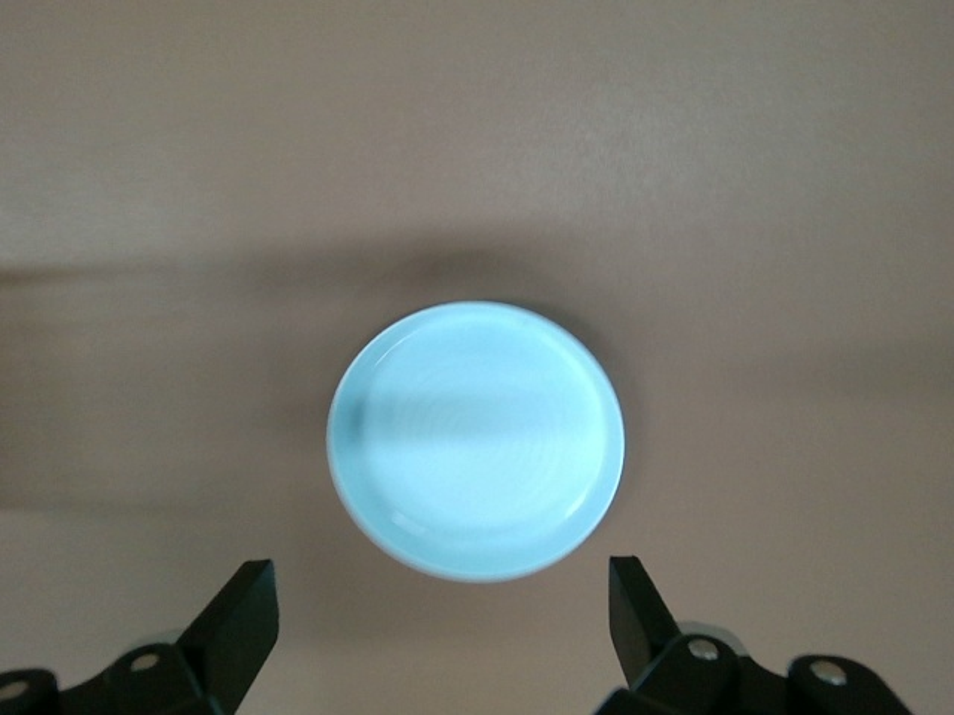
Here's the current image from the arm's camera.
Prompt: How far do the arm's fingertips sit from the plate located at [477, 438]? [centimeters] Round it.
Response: Estimated at 22 cm.

